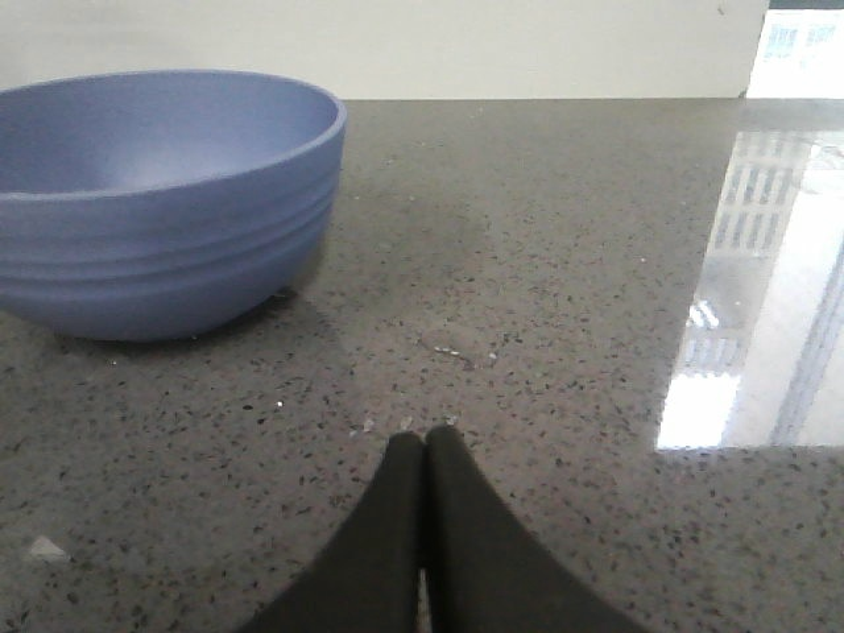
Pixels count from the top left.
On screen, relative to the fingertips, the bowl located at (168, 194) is higher.
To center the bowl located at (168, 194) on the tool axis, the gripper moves 69 millimeters left and 37 millimeters up.
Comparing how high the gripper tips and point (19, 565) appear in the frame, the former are higher.
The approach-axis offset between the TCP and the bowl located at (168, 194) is 77 millimeters.
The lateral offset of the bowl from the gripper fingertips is 69 millimeters left.
